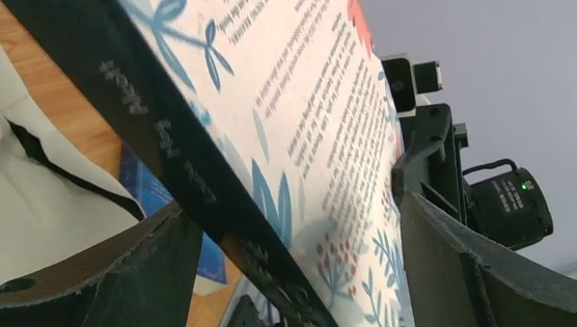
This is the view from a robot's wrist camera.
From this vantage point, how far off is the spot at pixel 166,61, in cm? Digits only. 7.6
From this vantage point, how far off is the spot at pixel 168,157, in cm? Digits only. 8.9
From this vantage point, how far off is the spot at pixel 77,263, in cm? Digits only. 8.9
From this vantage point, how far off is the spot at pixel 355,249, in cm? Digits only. 14.8
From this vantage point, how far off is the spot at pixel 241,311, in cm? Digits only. 57.9
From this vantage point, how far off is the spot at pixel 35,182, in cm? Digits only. 34.8
